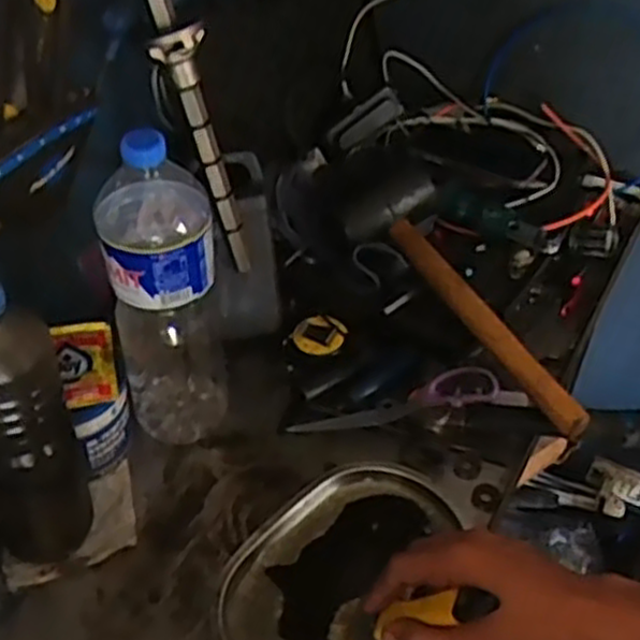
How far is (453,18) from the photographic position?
3.497ft

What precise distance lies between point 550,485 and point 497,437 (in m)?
0.665

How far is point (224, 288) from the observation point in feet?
2.595

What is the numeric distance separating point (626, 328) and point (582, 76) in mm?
359

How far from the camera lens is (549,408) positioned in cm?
70.0

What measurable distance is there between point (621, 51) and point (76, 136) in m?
0.603

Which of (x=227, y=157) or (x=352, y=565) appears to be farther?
(x=227, y=157)

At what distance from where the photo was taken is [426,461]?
0.719m

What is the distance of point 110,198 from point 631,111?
0.644 m

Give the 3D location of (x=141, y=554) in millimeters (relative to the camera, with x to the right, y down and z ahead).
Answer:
(-148, 193, 671)

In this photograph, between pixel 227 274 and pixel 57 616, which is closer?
pixel 57 616

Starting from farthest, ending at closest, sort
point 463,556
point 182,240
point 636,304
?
point 636,304 → point 182,240 → point 463,556

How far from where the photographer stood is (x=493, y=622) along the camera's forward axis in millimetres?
511

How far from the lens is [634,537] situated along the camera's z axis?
1.352 metres

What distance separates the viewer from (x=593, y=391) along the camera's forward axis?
1.160 meters

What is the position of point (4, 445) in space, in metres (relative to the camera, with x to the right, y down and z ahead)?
(-0.220, 0.087, 0.564)

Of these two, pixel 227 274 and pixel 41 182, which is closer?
pixel 41 182

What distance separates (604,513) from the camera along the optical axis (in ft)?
4.417

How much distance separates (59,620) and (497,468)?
1.272 ft

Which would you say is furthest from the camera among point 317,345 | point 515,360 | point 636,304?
point 636,304

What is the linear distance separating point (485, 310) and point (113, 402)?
345 mm

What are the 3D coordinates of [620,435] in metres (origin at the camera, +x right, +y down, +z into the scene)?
(0.258, 0.099, 0.701)

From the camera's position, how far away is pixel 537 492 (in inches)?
48.61
